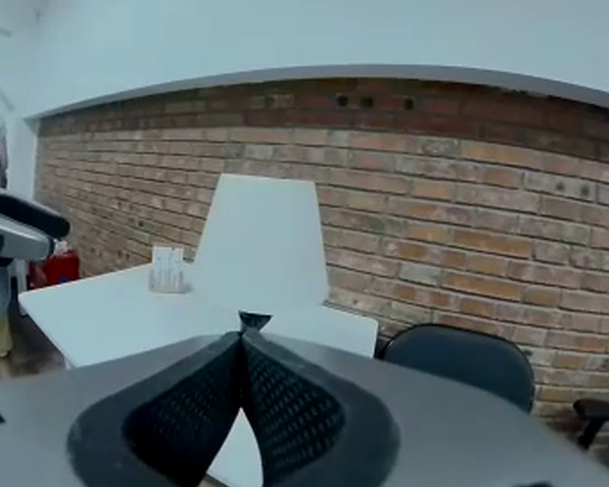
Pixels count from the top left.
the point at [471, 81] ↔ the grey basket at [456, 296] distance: Grey basket not found
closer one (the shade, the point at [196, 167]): The shade
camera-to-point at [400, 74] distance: 61.0 cm
